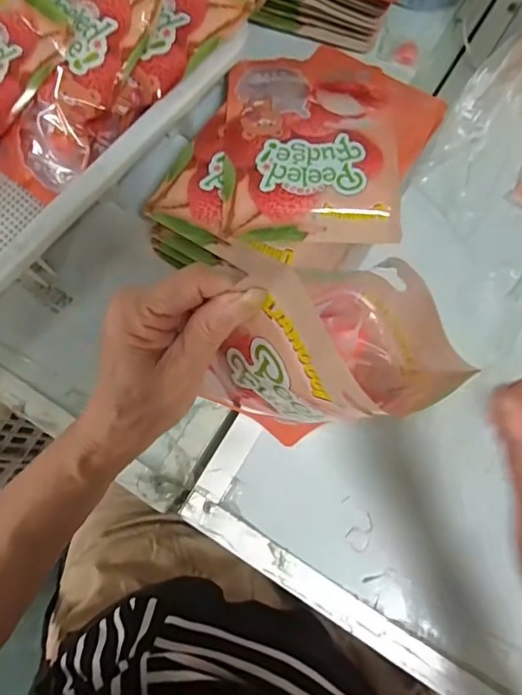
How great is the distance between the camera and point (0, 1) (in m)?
0.417

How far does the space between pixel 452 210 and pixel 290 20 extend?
26.7 centimetres

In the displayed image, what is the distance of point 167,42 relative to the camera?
1.314 feet

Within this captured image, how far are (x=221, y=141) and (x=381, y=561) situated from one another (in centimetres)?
39.4

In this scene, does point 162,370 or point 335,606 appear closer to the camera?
point 162,370

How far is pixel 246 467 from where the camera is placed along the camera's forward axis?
0.407 m

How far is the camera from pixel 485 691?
14.27 inches

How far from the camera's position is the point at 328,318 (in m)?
0.269

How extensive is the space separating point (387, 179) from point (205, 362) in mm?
283

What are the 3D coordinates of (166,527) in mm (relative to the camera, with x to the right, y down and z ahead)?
(-101, 194, 504)

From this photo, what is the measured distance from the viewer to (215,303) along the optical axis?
0.217m

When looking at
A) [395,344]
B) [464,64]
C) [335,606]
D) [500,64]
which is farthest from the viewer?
[464,64]

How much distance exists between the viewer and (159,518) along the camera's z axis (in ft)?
1.682

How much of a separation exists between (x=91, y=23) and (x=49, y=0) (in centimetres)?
4.8

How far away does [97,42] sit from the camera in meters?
0.391

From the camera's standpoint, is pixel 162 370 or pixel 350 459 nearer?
pixel 162 370

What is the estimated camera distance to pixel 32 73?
404 millimetres

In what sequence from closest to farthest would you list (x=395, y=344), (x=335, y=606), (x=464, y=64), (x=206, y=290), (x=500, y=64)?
(x=206, y=290) → (x=395, y=344) → (x=335, y=606) → (x=500, y=64) → (x=464, y=64)

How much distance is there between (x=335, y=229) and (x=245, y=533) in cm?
26.9

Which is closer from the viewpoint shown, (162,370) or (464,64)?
(162,370)

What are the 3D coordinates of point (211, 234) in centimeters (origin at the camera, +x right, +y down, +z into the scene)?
(-4.4, -10.0, 41.3)

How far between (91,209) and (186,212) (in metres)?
0.113

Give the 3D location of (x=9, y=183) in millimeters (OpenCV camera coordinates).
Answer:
(-244, -159, 454)
